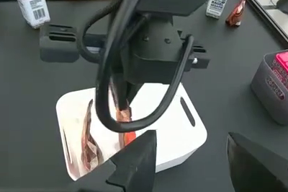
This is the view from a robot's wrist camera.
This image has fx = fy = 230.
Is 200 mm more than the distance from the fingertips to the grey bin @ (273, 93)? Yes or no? No
